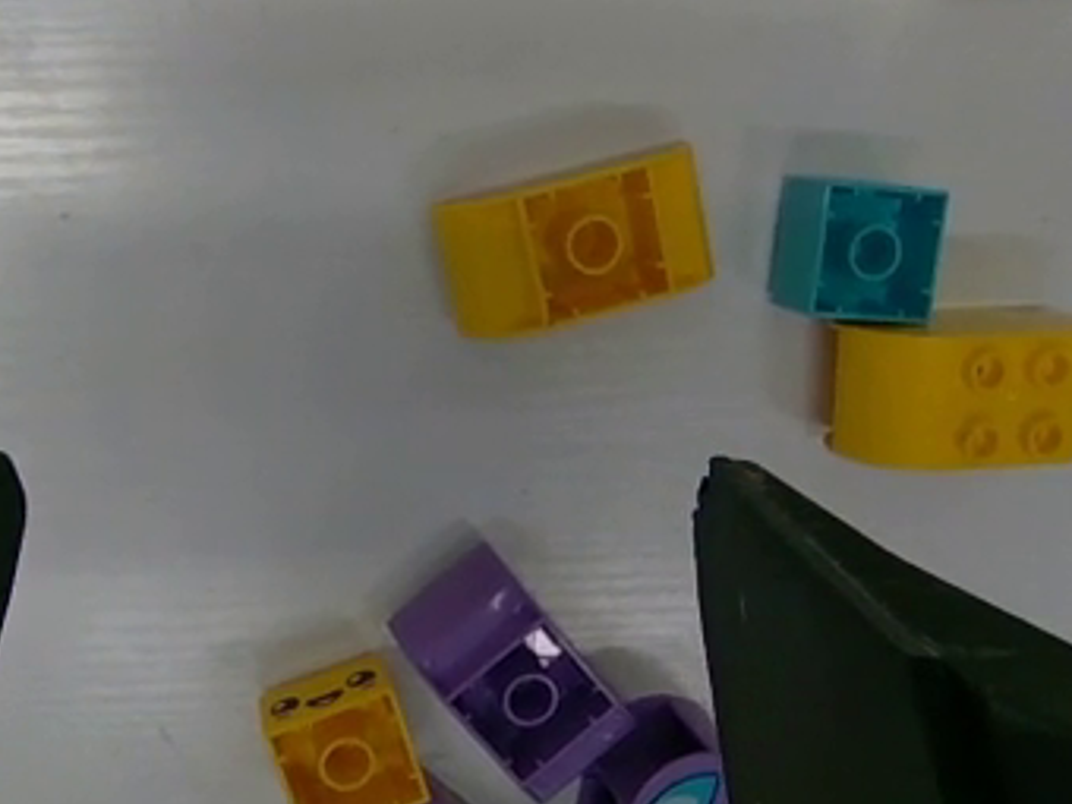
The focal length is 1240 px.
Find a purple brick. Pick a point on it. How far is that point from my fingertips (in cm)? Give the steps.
Where the fingertips would meet: pixel (330, 487), depth ≈ 14.9 cm
Purple brick: pixel (477, 635), depth ≈ 28.9 cm
Ahead = object depth - fingertip depth = 28.9 - 14.9 = 14.0 cm
Right of the fingertips ≈ 2.9 cm
Down from the fingertips ≈ 5.0 cm
Straight-line distance = √(ahead² + right² + down²) = √(14.0² + 2.9² + 5.0²) = 15.1 cm
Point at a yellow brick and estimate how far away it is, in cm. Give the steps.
Pixel: (603, 241)
Edge pixels: (449, 277), (700, 215)
Size in the image = √((700 - 449)² + (277 - 215)²) = 259 px
True size ≈ 5.8 cm
Distance from the camera = focal length × true size / size in the image = 1240 × 5.8 / 259 = 27.8 cm
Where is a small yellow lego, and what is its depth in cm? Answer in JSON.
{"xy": [982, 386], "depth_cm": 27.6}
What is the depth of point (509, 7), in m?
0.283
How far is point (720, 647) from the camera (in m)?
0.132
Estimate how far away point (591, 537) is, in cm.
30.9
